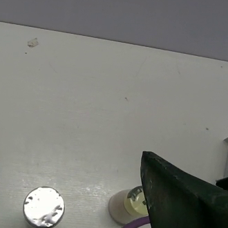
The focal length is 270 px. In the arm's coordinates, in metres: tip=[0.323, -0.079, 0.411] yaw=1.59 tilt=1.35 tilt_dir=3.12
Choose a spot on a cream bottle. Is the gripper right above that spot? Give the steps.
Cream bottle: pixel (129, 205)
Spot straight below the gripper: (37, 218)
Offset right in the picture ≈ 0.152 m
Offset up in the picture ≈ 0.032 m
Picture right, in the arm's axes = (cos(yaw), sin(yaw)) = (cos(1.59), sin(1.59)) = (-0.019, 1.000)
Picture up, in the arm's axes = (-sin(yaw), cos(yaw)) = (-1.000, -0.019)
Move = offset right × picture right + offset up × picture up = 0.152 × (-0.019, 1.000) + 0.032 × (-1.000, -0.019) = (-0.035, 0.151) m
New position = tip + move = (0.323, -0.079) + (-0.035, 0.151) = (0.288, 0.072) m
Length of the move = √((-0.035)² + 0.151²) = 0.155 m
Lined up (within 0.02 m)? 0.155 ≥ 0.02, so no
